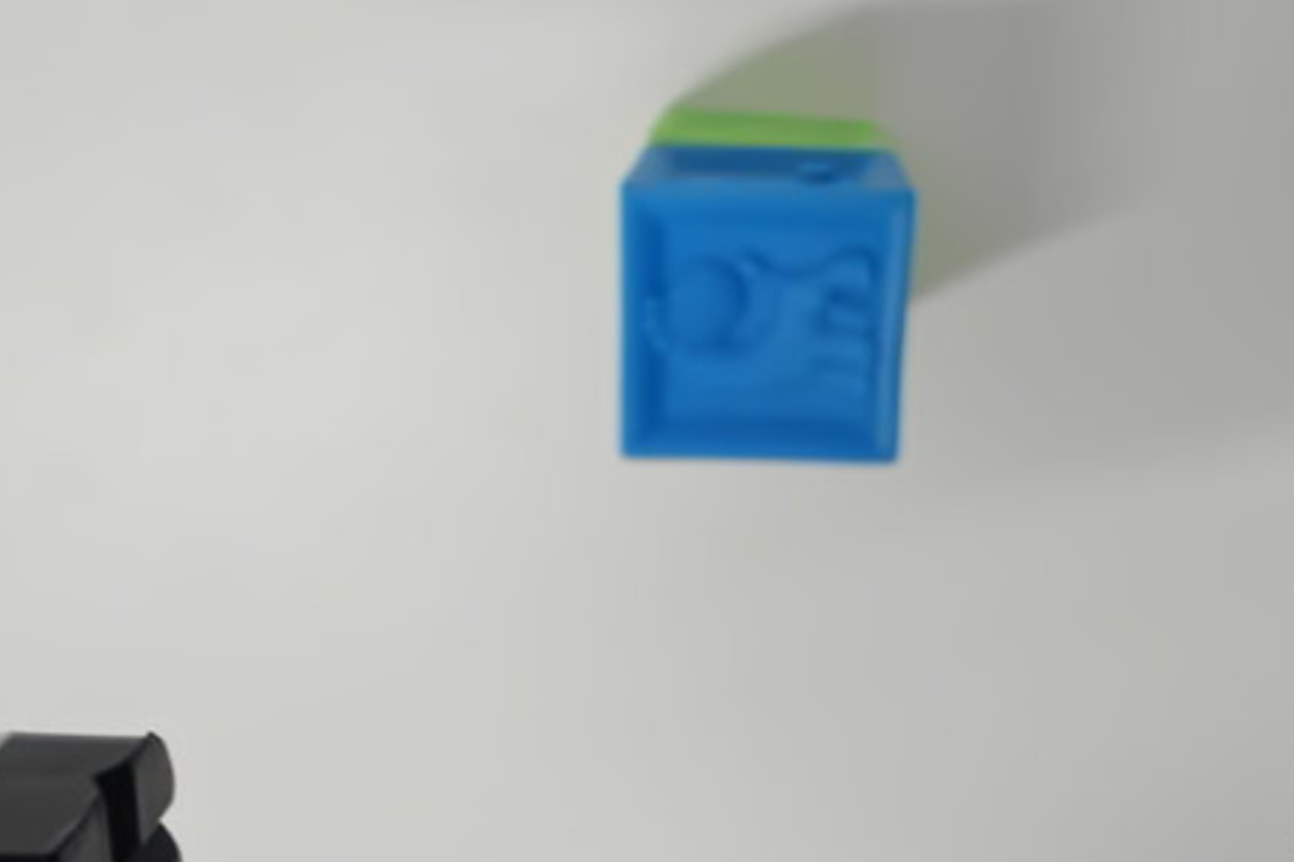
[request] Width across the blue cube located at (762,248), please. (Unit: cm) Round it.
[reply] 5 cm
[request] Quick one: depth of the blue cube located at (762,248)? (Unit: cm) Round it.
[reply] 26 cm
